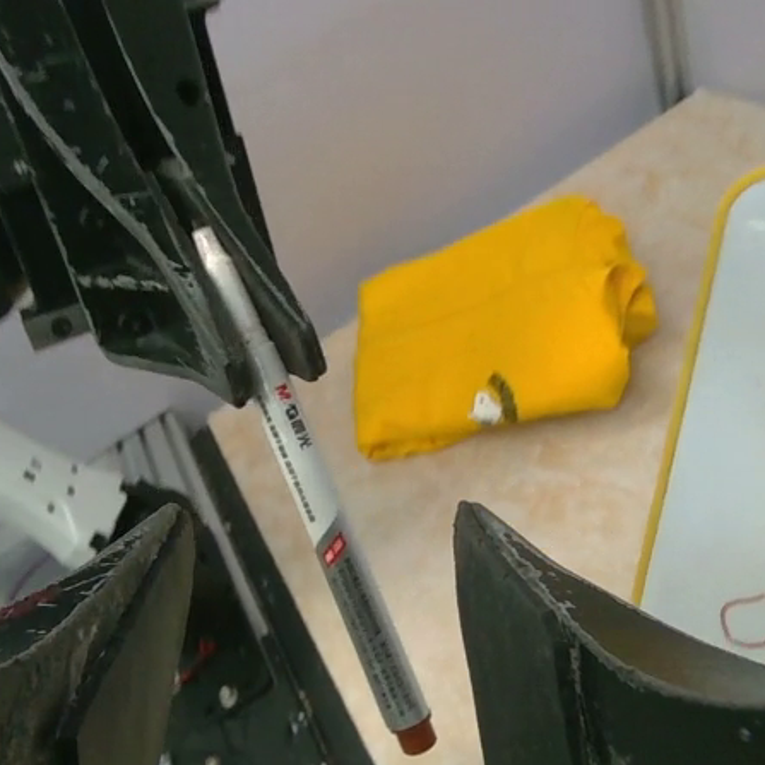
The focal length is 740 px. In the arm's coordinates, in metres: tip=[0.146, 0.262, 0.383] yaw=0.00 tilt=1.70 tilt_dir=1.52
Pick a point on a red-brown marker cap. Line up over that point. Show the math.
Red-brown marker cap: pixel (416, 736)
Where the gripper would land: (360, 571)
Offset right in the image ≈ 0.000 m
Offset up in the image ≈ -0.021 m
Image right, in the arm's axes = (cos(yaw), sin(yaw)) = (cos(0.00), sin(0.00)) = (1.000, 0.000)
Image up, in the arm's axes = (-sin(yaw), cos(yaw)) = (0.000, 1.000)
Move = offset right × image right + offset up × image up = 0.000 × (1.000, 0.000) + (-0.021) × (0.000, 1.000) = (0.000, -0.021) m
Target = tip + move = (0.146, 0.262) + (0.000, -0.021) = (0.146, 0.241) m
Length of the move = √(0.000² + (-0.021)²) = 0.021 m
Lined up before the move (within 0.02 m)? 0.021 ≥ 0.02, so no
